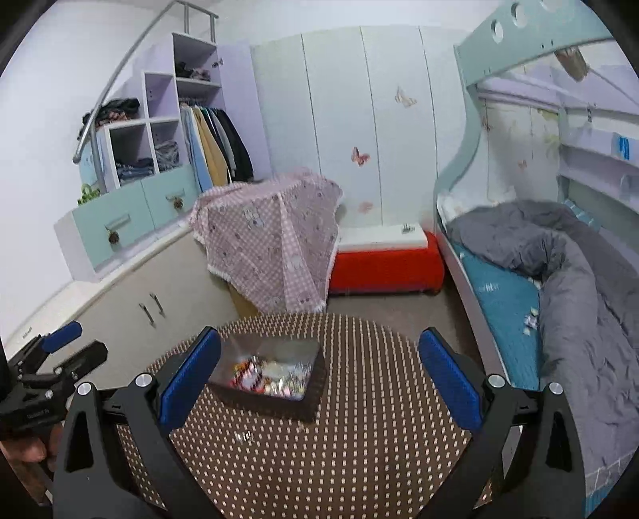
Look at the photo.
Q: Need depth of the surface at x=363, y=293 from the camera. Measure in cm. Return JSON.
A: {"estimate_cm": 164.6}
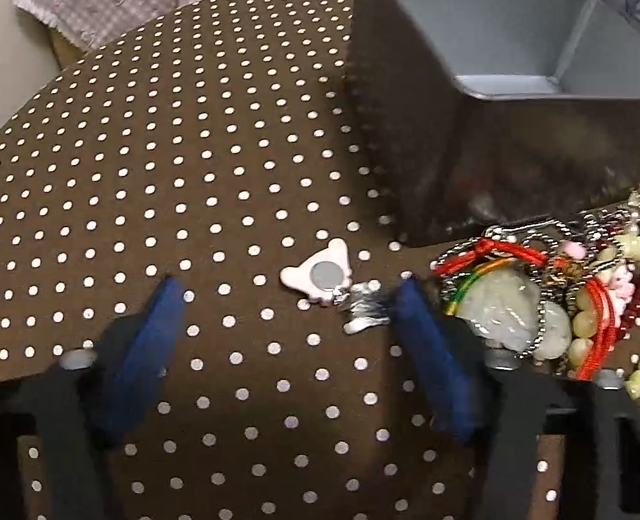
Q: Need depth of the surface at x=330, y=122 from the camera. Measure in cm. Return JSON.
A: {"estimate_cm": 16.5}
